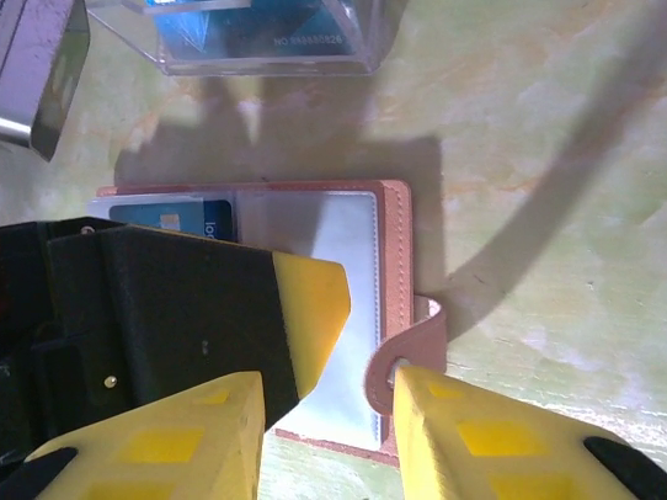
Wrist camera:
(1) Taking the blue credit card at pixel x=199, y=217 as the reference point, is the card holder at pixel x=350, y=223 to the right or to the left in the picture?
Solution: right
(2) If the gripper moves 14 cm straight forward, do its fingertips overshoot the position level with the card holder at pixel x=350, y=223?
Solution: Yes
